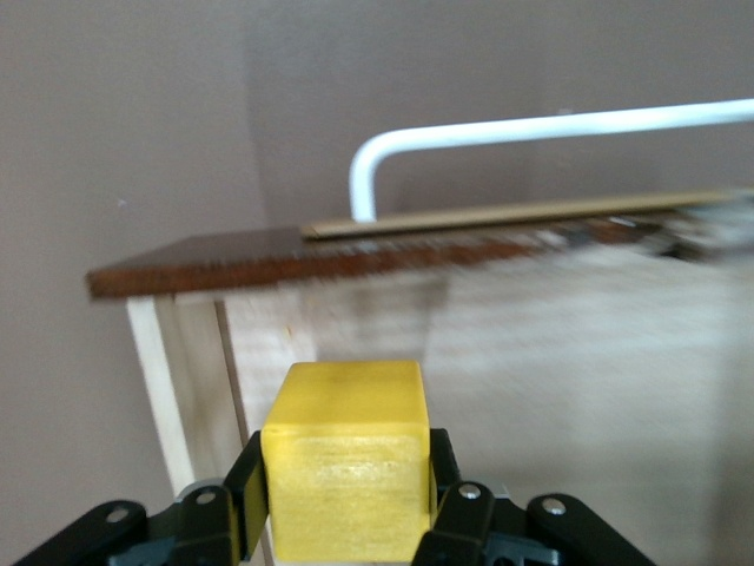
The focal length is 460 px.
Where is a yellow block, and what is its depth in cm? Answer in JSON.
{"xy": [346, 427], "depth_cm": 12.7}
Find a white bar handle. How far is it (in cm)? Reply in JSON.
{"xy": [394, 142], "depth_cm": 15.1}
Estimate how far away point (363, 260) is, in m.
0.123
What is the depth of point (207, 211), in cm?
27.8
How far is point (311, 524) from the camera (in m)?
0.131
